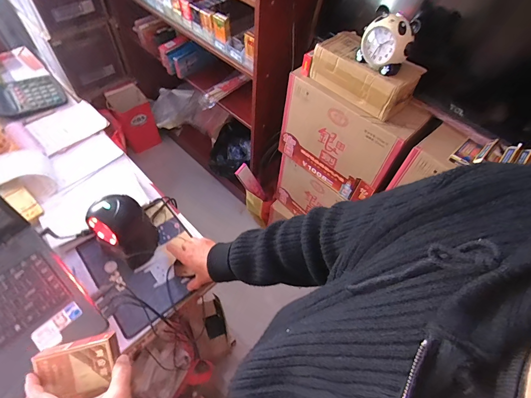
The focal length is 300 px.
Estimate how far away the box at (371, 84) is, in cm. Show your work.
Edges: (314, 47), (410, 98)
Real span: about 28.4 cm
Span in the image = sqrt((410 - 314)^2 + (98 - 47)^2) = 109 px
Depth = focal length * real span / span in the image = 300 * 28.4 / 109 = 78.2 cm
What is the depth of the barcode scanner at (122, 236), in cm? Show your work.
Edges: (96, 201), (152, 257)
Real span: about 15.9 cm
Span in the image = sqrt((152 - 96)^2 + (257 - 201)^2) = 79 px
Depth = focal length * real span / span in the image = 300 * 15.9 / 79 = 60.4 cm
